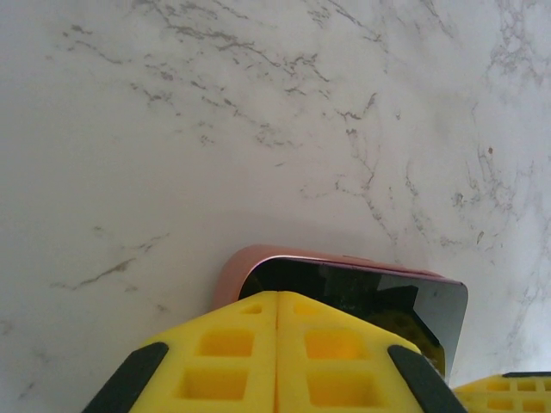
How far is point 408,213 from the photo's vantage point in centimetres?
17.1

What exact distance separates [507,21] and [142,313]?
347mm

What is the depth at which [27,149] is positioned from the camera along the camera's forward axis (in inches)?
2.76

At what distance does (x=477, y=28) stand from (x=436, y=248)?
163 mm

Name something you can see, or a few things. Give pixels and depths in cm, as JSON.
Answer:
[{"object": "dark screen", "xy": [370, 292], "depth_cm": 12.3}]

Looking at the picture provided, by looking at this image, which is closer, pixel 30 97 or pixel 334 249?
pixel 30 97

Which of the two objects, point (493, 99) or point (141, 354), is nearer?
point (141, 354)

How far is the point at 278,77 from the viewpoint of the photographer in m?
0.115

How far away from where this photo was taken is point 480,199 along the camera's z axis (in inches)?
9.32

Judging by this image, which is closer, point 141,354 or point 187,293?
point 141,354

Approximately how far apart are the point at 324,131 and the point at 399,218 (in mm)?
66

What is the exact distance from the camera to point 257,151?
0.109m

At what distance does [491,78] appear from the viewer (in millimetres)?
252

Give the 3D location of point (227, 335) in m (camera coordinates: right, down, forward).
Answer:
(-0.010, 0.028, 0.071)

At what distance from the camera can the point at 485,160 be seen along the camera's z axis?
9.63 inches

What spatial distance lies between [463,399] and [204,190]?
6.57 inches

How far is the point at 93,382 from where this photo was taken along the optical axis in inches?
3.06

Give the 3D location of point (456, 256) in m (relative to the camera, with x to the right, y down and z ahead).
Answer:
(0.114, 0.033, 0.210)
